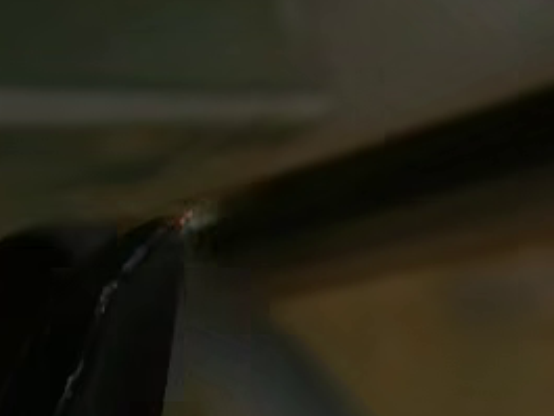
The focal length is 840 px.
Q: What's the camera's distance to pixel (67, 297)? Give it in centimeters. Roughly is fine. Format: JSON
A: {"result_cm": 9}
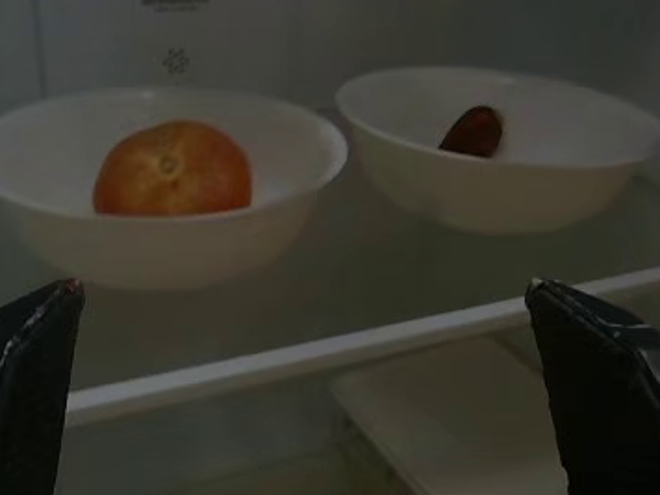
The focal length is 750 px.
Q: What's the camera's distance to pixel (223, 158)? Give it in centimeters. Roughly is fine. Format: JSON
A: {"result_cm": 30}
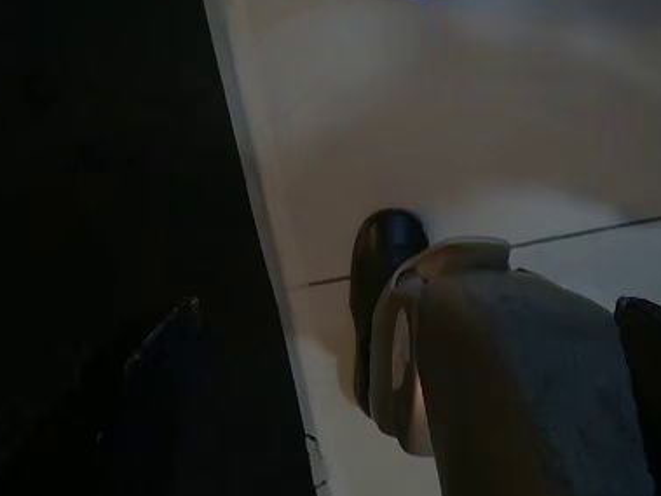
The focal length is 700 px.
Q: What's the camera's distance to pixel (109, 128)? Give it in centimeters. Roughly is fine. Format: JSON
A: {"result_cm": 58}
